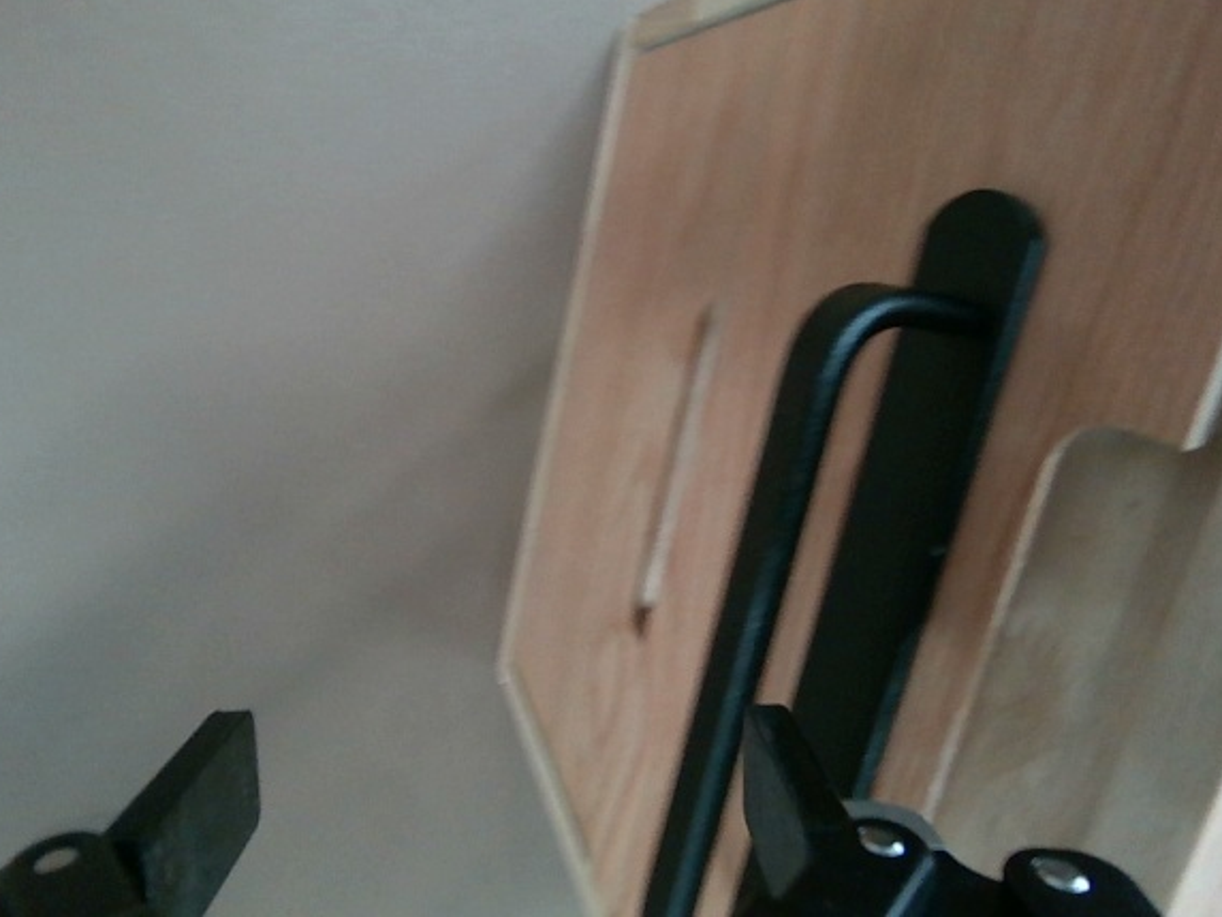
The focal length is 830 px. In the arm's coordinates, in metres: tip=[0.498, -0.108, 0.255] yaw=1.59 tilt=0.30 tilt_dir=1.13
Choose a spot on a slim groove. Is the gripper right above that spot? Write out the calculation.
Slim groove: at (678, 456)
Where the gripper would land: (388, 386)
Offset right in the picture ≈ 0.077 m
Offset up in the picture ≈ 0.010 m (measured parallel to the ground, though from here the point appears below the landing spot)
Picture right, in the arm's axes = (cos(yaw), sin(yaw)) = (cos(1.59), sin(1.59)) = (-0.019, 1.000)
Picture up, in the arm's axes = (-sin(yaw), cos(yaw)) = (-1.000, -0.019)
Move = offset right × picture right + offset up × picture up = 0.077 × (-0.019, 1.000) + 0.010 × (-1.000, -0.019) = (-0.011, 0.077) m
New position = tip + move = (0.498, -0.108) + (-0.011, 0.077) = (0.487, -0.031) m
Distance to move = √((-0.011)² + 0.077²) = 0.078 m
Lined up (within 0.02 m)? 0.078 ≥ 0.02, so no
